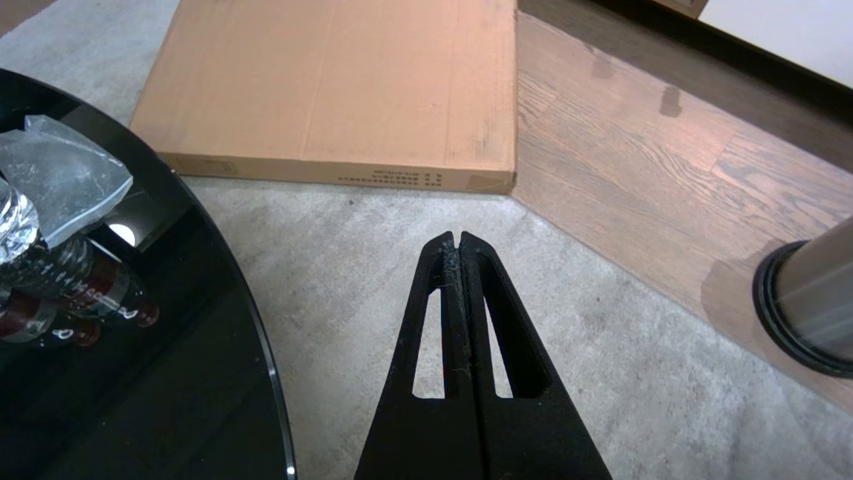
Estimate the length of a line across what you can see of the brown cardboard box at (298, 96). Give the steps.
Actual size ≈ 69.8 cm
Edges: (140, 96), (515, 96)
Apparent size = 515 - 140 = 375 px
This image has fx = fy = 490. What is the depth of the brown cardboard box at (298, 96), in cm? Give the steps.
Depth = focal length * actual size / apparent size = 490 * 69.8 / 375 = 91.2 cm
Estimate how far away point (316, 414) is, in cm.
74.3
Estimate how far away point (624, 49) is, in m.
1.040
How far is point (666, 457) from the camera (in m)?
0.706
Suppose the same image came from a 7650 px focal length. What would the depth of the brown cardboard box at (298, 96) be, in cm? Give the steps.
Depth = focal length * actual size / apparent size = 7650 * 69.8 / 375 = 1423.9 cm
